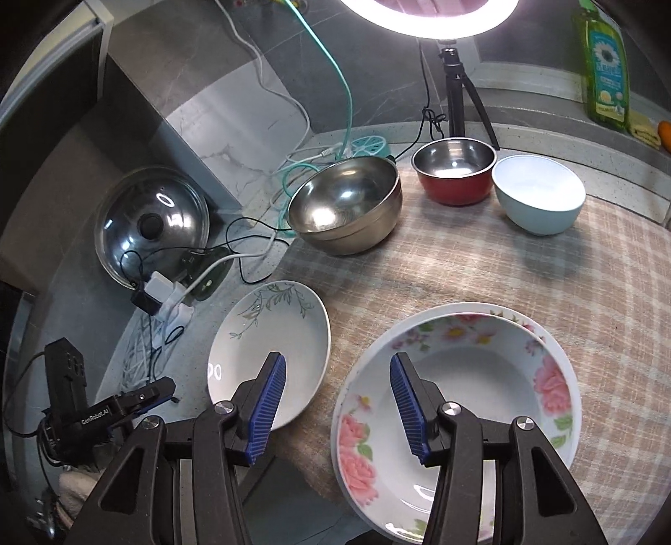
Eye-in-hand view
1. Depth of the surface at 193,334 from the viewer?
Roughly 44.7 cm from the viewpoint.
2. In this image, which is closer: the surface at 156,460 or the surface at 303,110?
I'd say the surface at 156,460.
3. How far does the surface at 511,193 lie from the point of view of this shot?
22.3 cm from the camera.
4. camera to the surface at 365,357 distance pls
About 21.6 cm.
5. What depth would a depth sensor at the camera report for the surface at 119,295?
53.0 cm, roughly.
6. distance camera the surface at 383,237
28.6 cm from the camera.
